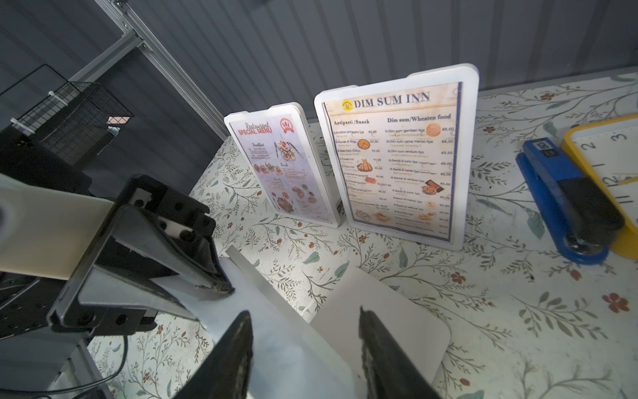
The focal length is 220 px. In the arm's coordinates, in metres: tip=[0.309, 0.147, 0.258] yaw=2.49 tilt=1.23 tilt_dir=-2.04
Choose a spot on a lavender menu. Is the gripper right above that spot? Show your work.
Lavender menu: at (282, 165)
Where the gripper would land: (404, 378)
Error right in the image ≈ -0.108 m
Error up in the image ≈ 0.261 m
Image right, in the arm's axes = (cos(yaw), sin(yaw)) = (cos(2.49), sin(2.49)) = (-0.795, 0.606)
Image up, in the arm's axes = (-sin(yaw), cos(yaw)) = (-0.606, -0.795)
Move = error right × image right + error up × image up = -0.108 × (-0.795, 0.606) + 0.261 × (-0.606, -0.795) = (-0.072, -0.273) m
Goal = tip + move = (0.309, 0.147) + (-0.072, -0.273) = (0.237, -0.126) m
Length of the move = √((-0.072)² + (-0.273)²) = 0.282 m
Lined up (within 0.02 m)? 0.282 ≥ 0.02, so no
